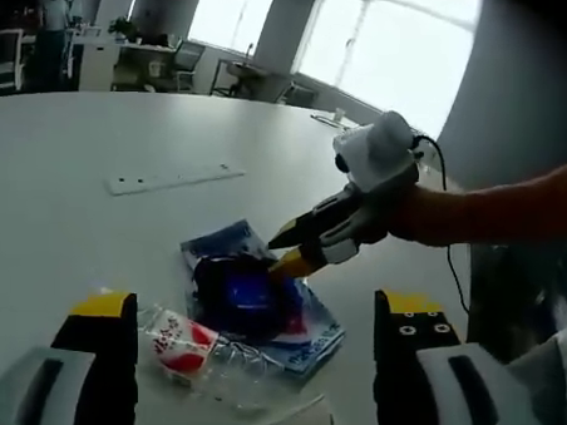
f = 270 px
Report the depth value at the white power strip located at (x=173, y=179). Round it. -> 0.44 meters.
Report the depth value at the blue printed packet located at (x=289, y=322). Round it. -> 0.27 meters.
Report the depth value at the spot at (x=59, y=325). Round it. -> 0.17 meters.
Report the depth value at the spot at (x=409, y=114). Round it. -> 2.14 meters.
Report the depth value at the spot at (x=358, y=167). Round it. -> 0.23 meters.
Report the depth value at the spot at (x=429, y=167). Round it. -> 1.62 meters.
